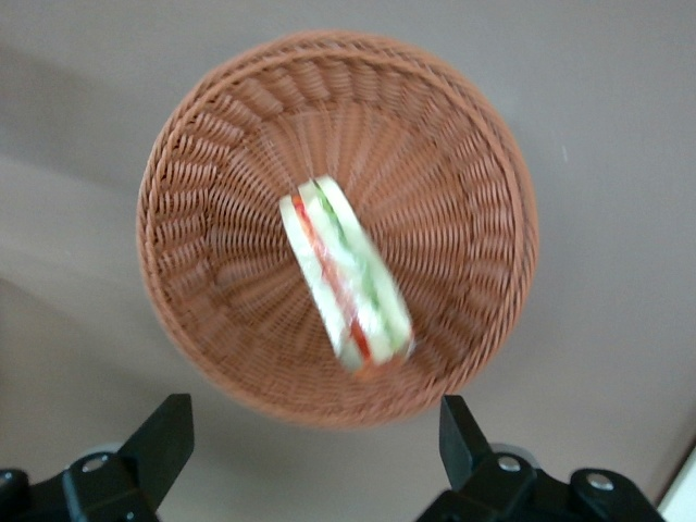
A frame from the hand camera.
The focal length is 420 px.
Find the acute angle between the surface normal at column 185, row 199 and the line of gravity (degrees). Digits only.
60
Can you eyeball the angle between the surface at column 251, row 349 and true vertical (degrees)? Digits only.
37
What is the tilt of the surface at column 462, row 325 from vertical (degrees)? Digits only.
29
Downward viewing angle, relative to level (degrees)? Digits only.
77
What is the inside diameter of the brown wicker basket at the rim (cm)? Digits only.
27.4
